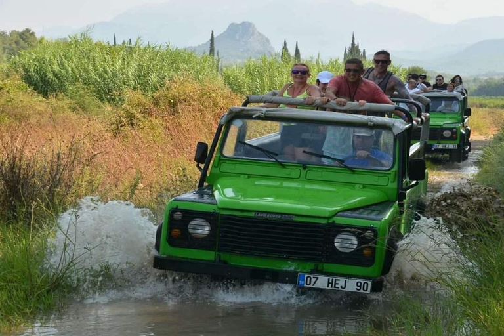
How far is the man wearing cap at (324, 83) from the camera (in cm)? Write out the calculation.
Opposite edges: (332, 73), (321, 96)
True size ≈ 34.6 cm
Size in pixels = √((332 − 321)² + (96 − 73)²) = 25 px
Focal length ≈ 840 px
Depth = focal length × true size ÷ size in pixels = 840 × 34.6 ÷ 25 = 1162.6 cm
